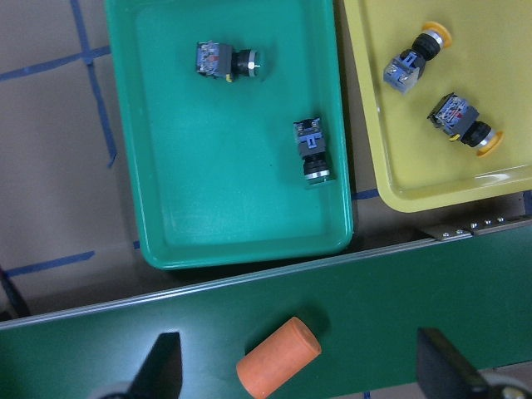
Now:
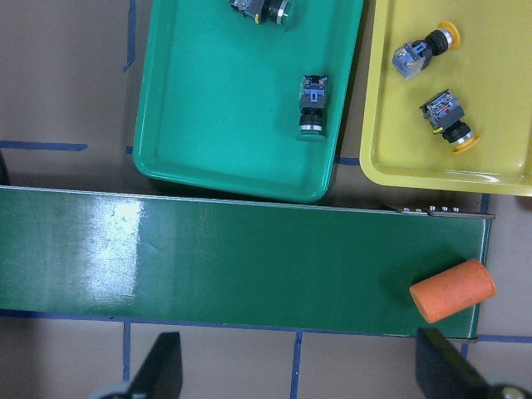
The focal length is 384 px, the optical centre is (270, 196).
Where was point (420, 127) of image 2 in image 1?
[433, 139]
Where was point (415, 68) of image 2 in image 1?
[411, 81]
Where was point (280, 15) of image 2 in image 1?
[251, 67]
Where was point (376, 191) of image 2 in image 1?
[406, 218]
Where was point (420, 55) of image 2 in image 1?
[412, 66]
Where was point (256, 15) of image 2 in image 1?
[227, 75]
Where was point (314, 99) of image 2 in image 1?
[312, 144]
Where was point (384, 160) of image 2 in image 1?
[405, 184]
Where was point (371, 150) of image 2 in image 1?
[387, 178]
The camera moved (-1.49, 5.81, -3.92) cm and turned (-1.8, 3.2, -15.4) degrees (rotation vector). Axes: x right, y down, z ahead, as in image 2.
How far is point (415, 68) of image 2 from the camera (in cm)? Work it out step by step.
In image 1: (411, 81)
Lens distortion: small
Without the rotation = (411, 81) rotated by (1.8, -3.2, 15.4) degrees = (415, 109)
Disparity in y = 109 − 68 = 41 px
Pixels from centre = 109 − 196 = -87 px
Depth = (focal length × move down − pixels from centre × move ahead) ÷ disparity = (384 × 5.81 − (-87) × (-3.92)) ÷ 41 = (2231.04 − 341.04) ÷ 41 = 1890 ÷ 41 = 46.1 cm
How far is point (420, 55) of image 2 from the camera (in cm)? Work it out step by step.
In image 1: (412, 66)
Lens distortion: small
Without the rotation = (412, 66) rotated by (1.8, -3.2, 15.4) degrees = (420, 95)
Disparity in y = 95 − 55 = 40 px
Pixels from centre = 95 − 196 = -101 px
Depth = (focal length × move down − pixels from centre × move ahead) ÷ disparity = (384 × 5.81 − (-101) × (-3.92)) ÷ 40 = (2231.04 − 395.92) ÷ 40 = 1835.12 ÷ 40 = 45.9 cm
